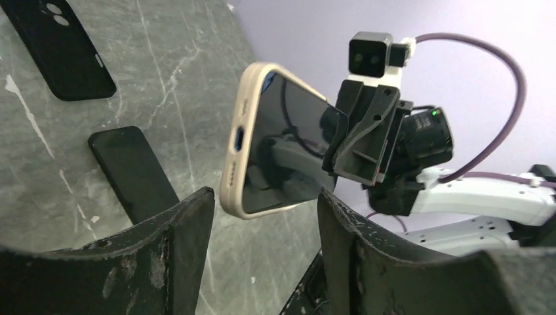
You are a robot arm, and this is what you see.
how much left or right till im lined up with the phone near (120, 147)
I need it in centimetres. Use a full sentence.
The side-to-side move that centers the gripper on the phone near (120, 147) is 19.1 cm left.
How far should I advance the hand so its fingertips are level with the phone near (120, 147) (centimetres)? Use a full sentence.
The forward offset of the phone near (120, 147) from the gripper's fingertips along the approach axis is 15.1 cm.
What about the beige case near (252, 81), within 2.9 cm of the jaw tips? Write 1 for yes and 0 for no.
0
